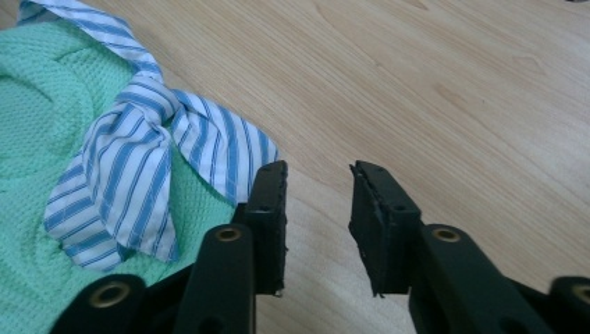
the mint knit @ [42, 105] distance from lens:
14.1 cm
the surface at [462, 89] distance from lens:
17.9 cm
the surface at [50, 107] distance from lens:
14.0 cm
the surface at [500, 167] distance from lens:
16.1 cm
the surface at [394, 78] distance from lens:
17.9 cm
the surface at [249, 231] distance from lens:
7.1 cm
